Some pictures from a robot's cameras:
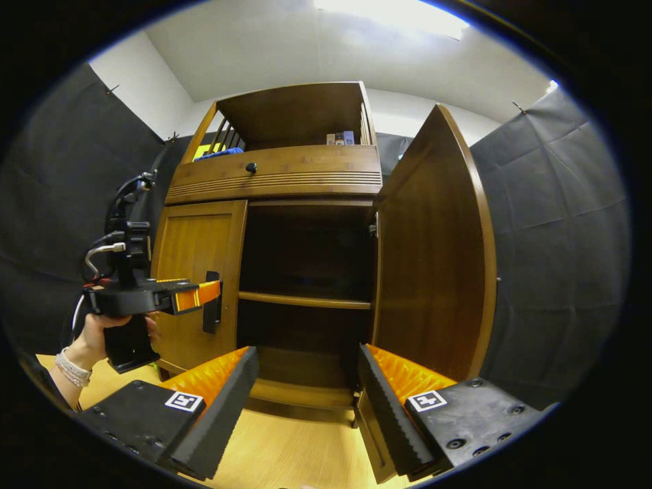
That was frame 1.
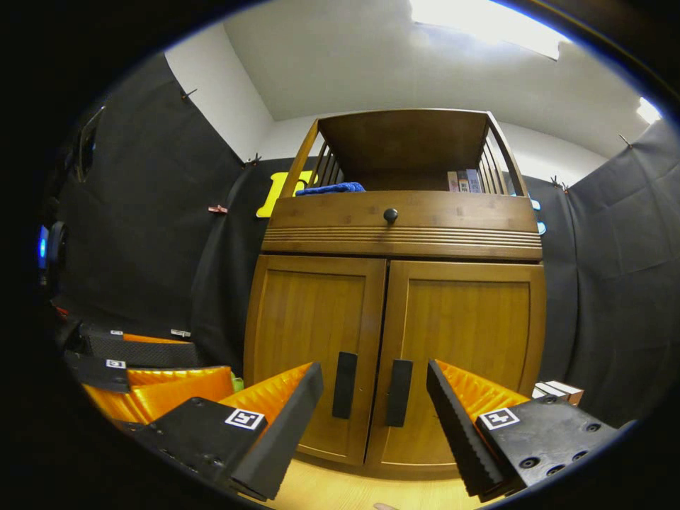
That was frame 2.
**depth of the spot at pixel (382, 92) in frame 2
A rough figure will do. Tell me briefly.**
I'd estimate 166 cm.

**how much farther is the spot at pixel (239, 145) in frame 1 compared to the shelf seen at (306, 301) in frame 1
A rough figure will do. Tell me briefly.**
Looks like 58 cm.

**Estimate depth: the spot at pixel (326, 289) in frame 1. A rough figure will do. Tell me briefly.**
That's 73 cm.

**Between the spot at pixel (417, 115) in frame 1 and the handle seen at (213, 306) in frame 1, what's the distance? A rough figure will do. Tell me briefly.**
They're about 216 cm apart.

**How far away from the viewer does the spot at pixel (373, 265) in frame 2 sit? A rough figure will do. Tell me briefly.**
Estimated at 38 cm.

